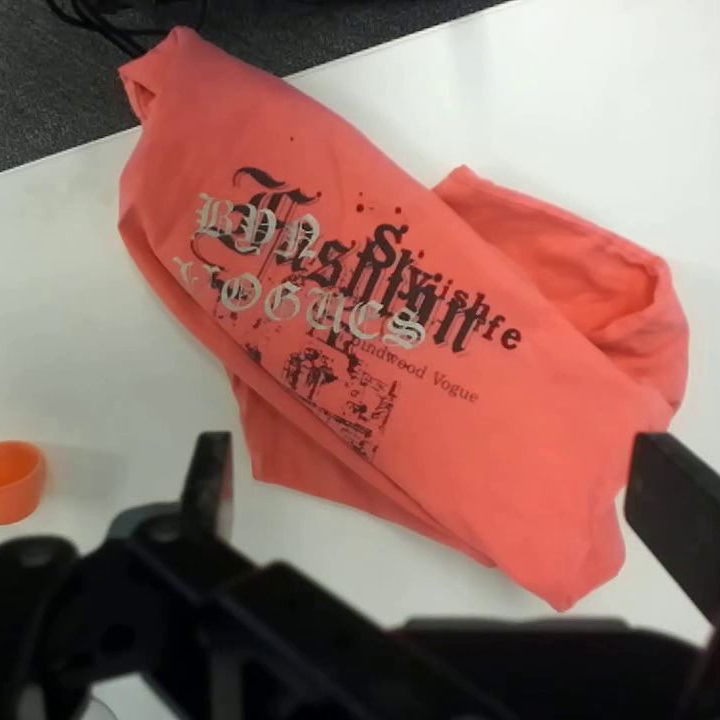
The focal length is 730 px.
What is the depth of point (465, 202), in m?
0.463
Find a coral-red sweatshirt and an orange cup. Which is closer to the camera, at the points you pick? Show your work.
Coral-red sweatshirt: pixel (522, 431), depth ≈ 45.8 cm
Orange cup: pixel (2, 483), depth ≈ 54.0 cm
Comparison: 45.8 < 54.0
Answer: coral-red sweatshirt
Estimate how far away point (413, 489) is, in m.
0.472
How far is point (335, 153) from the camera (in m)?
0.437
